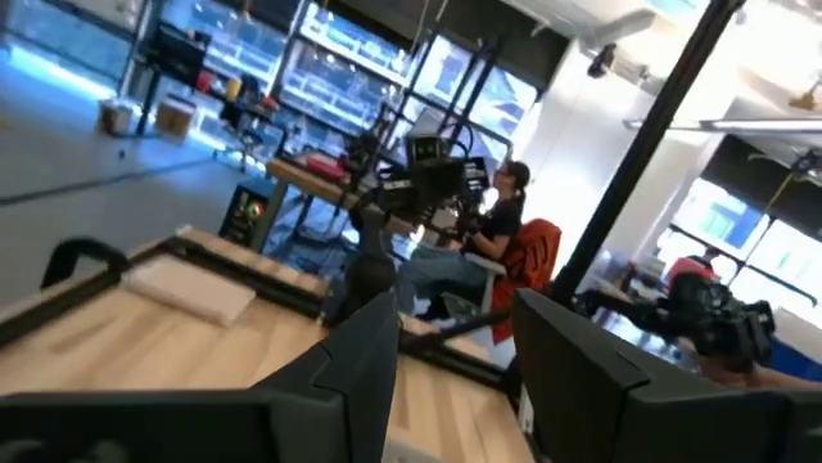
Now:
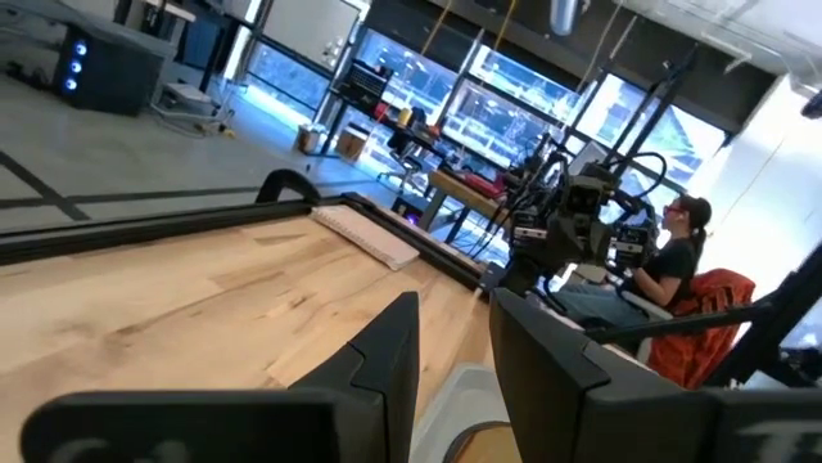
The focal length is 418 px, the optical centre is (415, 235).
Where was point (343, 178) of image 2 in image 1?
[170, 161]
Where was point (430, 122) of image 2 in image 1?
[265, 90]
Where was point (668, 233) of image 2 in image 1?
[497, 192]
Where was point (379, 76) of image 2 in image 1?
[195, 43]
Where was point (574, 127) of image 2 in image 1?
[412, 88]
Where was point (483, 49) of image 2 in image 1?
[312, 7]
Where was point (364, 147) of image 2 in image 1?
[191, 121]
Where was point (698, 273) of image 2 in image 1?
[521, 226]
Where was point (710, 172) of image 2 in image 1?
[528, 126]
